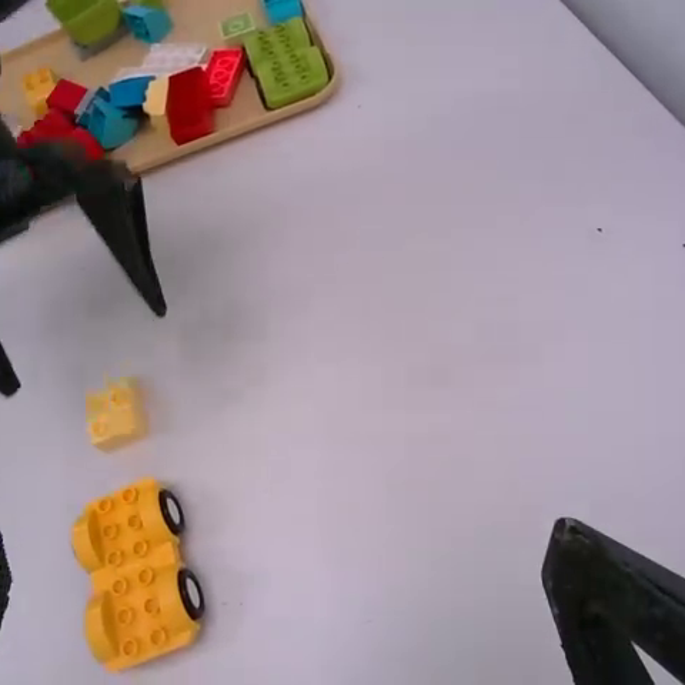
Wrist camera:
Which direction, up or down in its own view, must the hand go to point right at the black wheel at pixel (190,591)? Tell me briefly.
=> Needs to go down.
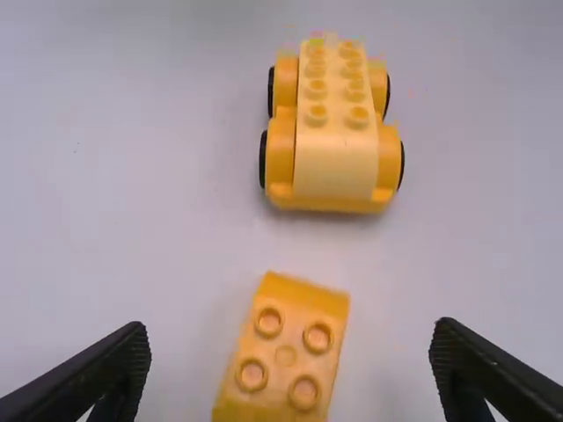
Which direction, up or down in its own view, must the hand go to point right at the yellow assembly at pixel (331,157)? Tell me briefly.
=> Needs to go up.
